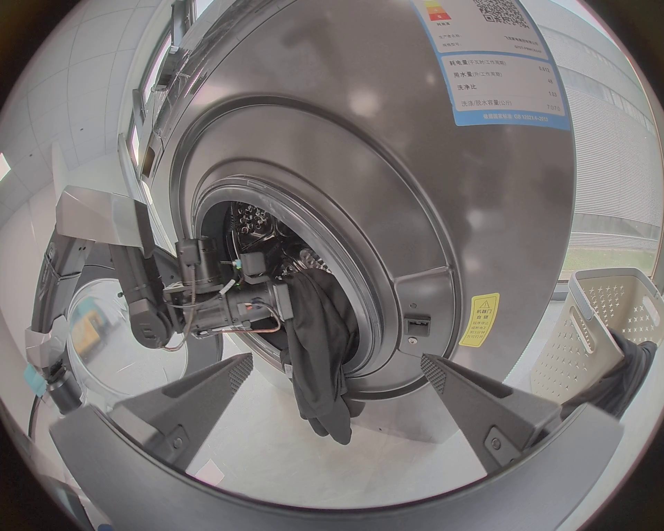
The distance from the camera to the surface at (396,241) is 11.3 cm.
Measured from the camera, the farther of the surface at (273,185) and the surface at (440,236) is the surface at (273,185).
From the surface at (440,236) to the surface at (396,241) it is 2.8 cm.
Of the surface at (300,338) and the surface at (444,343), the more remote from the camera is the surface at (300,338).
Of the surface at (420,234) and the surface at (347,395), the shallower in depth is the surface at (420,234).
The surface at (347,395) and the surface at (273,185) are 34.8 cm apart.
